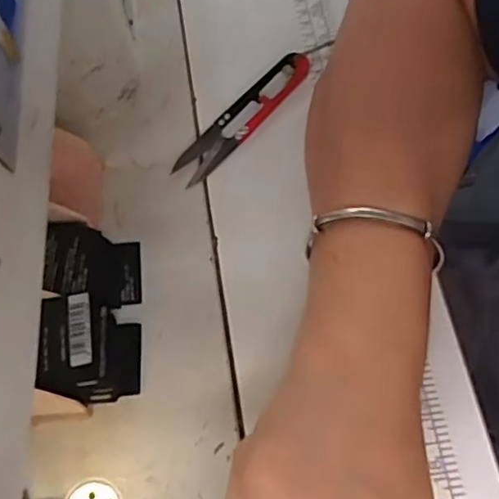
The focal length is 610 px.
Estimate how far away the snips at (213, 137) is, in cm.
36.2
